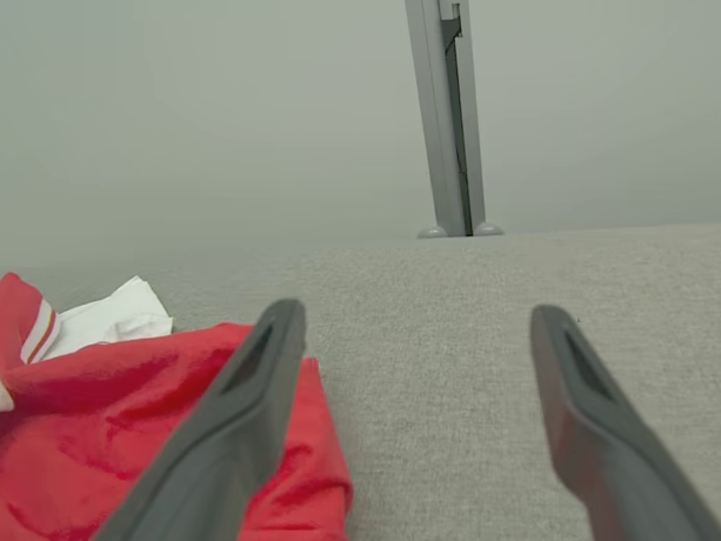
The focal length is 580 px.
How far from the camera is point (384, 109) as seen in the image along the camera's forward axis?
0.667m

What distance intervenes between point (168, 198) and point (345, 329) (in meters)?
0.558

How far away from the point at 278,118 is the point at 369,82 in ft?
0.404

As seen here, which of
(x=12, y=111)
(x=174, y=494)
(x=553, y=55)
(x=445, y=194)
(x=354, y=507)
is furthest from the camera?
(x=12, y=111)

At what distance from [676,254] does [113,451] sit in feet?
1.066

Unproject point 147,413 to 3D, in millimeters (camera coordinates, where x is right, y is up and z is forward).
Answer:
(-92, -62, 258)

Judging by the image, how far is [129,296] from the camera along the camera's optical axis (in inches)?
15.99

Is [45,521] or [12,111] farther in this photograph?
[12,111]

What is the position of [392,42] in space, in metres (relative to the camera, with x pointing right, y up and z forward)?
(0.035, 0.249, 0.628)

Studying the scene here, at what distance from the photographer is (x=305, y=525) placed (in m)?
0.175

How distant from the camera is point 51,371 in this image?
27.7 cm

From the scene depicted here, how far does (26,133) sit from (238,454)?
0.878 m

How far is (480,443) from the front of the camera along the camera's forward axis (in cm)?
22.8

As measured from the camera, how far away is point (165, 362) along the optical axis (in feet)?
0.853

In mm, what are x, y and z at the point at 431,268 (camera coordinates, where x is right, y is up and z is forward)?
(47, 2, 378)

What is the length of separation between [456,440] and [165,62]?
2.079 ft

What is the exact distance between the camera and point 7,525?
0.222 meters

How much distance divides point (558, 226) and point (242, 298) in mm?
438

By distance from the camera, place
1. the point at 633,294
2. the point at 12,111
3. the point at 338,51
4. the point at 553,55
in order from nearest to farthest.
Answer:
the point at 633,294, the point at 553,55, the point at 338,51, the point at 12,111

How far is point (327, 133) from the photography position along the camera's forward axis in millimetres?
700

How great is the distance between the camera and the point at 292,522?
6.93 inches

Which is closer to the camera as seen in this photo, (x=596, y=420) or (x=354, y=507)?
(x=596, y=420)

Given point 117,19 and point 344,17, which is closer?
point 344,17
